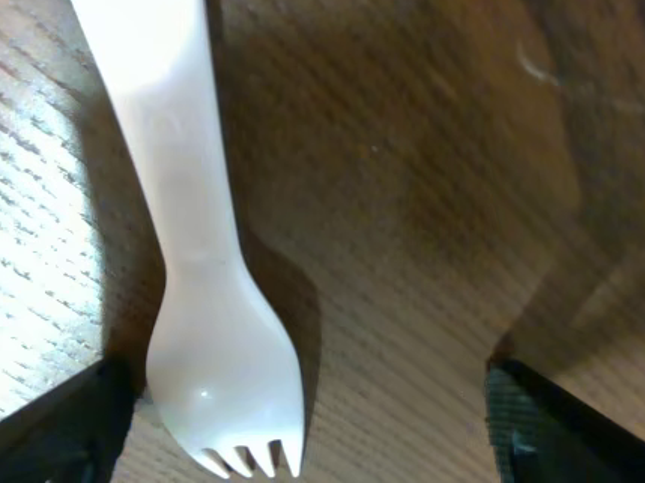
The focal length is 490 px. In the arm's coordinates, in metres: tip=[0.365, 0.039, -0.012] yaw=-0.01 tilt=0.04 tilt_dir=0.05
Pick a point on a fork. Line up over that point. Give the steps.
Fork: at (223, 357)
Going straight down, the gripper lands at: (296, 385)
Offset right in the picture ≈ -0.012 m
Offset up in the picture ≈ 0.015 m
Picture right, in the arm's axes = (cos(yaw), sin(yaw)) = (cos(-0.01), sin(-0.01)) = (1.000, -0.010)
Picture up, in the arm's axes = (-sin(yaw), cos(yaw)) = (0.010, 1.000)
Move = offset right * picture right + offset up * picture up = -0.012 * (1.000, -0.010) + 0.015 * (0.010, 1.000) = (-0.012, 0.015) m
New position = tip + move = (0.365, 0.039) + (-0.012, 0.015) = (0.353, 0.054) m
Length of the move = sqrt((-0.012)^2 + 0.015^2) = 0.019 m
Lined up before the move (within 0.02 m)? 0.019 < 0.02, so yes
